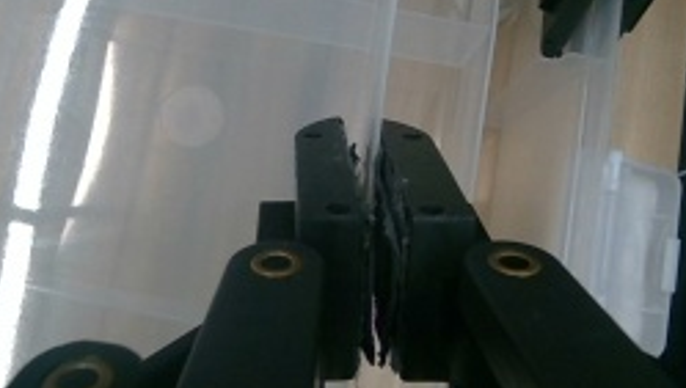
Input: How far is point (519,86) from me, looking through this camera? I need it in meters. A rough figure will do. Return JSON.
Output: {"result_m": 0.30}
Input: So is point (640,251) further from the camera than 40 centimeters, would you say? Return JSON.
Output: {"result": false}
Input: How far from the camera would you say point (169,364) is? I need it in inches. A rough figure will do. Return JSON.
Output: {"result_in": 3}
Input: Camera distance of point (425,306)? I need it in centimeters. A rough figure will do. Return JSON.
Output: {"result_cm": 9}
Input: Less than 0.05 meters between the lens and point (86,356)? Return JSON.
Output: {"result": false}
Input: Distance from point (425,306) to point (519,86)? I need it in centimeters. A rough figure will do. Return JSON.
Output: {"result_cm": 24}
